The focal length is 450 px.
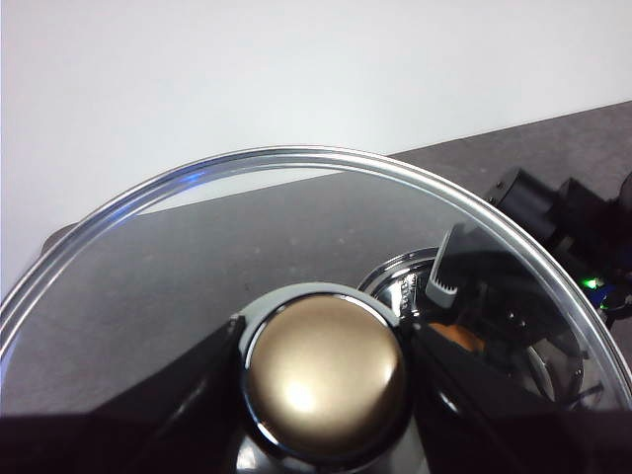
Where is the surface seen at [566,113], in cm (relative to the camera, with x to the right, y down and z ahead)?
(51.9, -26.6, 96.3)

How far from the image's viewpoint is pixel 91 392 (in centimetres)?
57.7

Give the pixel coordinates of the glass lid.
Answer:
(248, 227)

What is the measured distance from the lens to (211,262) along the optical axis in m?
0.744

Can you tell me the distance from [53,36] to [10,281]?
49.7 centimetres

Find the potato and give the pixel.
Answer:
(459, 339)

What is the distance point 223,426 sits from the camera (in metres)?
0.104

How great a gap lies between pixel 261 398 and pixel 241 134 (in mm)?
763

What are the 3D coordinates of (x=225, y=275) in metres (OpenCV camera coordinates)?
(-0.156, 0.060, 0.717)

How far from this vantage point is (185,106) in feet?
2.501

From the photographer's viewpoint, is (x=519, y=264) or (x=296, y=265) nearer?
(x=519, y=264)

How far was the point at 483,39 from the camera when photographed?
2.644 feet

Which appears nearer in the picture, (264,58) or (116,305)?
(116,305)

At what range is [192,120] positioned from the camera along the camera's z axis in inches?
30.78

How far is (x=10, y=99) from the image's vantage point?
0.693 meters

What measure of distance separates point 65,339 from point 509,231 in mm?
660

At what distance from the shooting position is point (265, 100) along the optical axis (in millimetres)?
788

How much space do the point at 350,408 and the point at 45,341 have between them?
691 mm

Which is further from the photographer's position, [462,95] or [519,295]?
[462,95]
